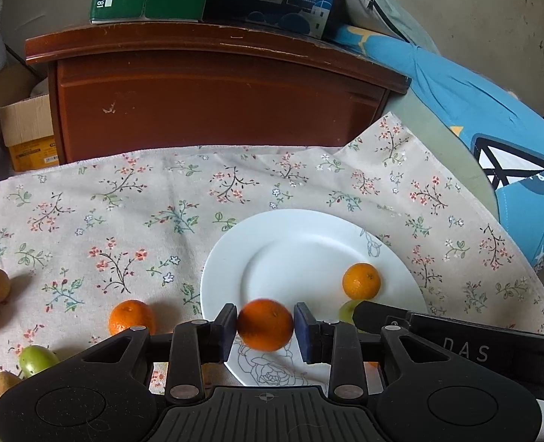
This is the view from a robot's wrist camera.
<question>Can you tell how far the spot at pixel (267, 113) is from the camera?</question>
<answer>13.4 in.</answer>
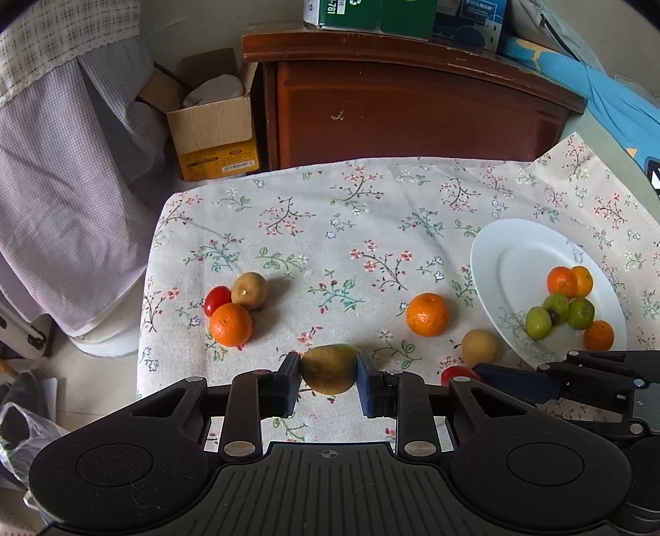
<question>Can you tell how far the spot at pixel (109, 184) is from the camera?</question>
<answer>12.4 in.</answer>
